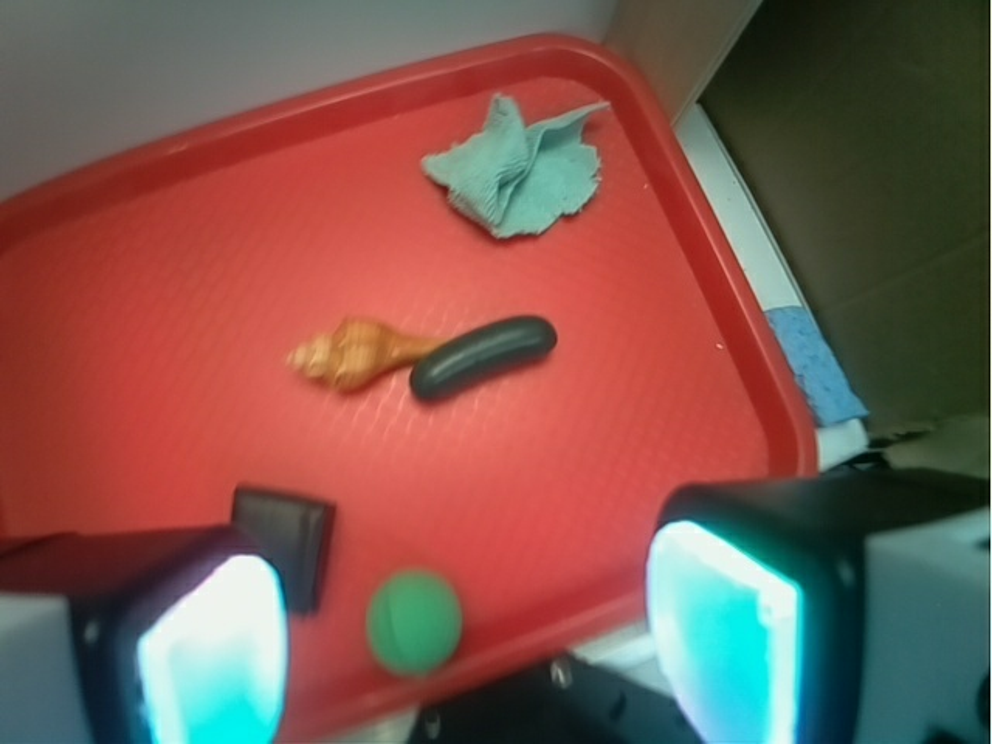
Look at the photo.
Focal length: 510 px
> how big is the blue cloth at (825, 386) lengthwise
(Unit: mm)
It's 66 mm long.
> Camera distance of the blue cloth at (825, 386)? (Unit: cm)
Estimated at 25.6 cm.
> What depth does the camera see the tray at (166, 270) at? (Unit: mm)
Roughly 260 mm.
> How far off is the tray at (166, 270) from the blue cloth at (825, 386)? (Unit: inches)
13.7 in or so.
